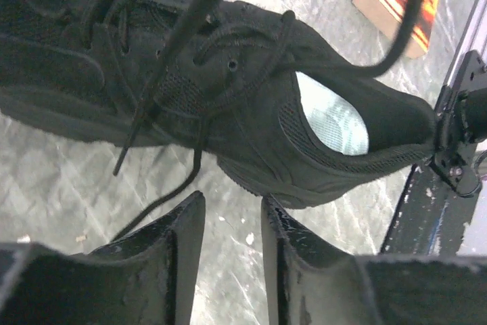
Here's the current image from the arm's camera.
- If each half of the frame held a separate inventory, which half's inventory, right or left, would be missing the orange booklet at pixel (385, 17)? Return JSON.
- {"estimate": "left"}
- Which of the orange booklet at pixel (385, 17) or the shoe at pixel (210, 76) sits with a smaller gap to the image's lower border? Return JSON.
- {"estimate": "the shoe"}
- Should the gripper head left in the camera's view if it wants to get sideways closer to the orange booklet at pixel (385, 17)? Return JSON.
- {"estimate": "no"}
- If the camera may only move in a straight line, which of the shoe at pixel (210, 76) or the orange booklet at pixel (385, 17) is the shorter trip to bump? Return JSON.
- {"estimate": "the shoe"}
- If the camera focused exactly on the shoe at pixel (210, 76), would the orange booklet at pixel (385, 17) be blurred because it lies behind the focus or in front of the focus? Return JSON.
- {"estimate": "behind the focus"}
